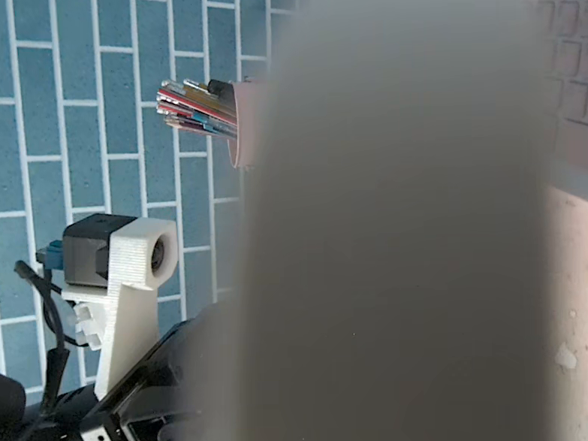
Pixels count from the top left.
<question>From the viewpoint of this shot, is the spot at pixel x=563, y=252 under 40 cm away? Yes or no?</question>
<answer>yes</answer>
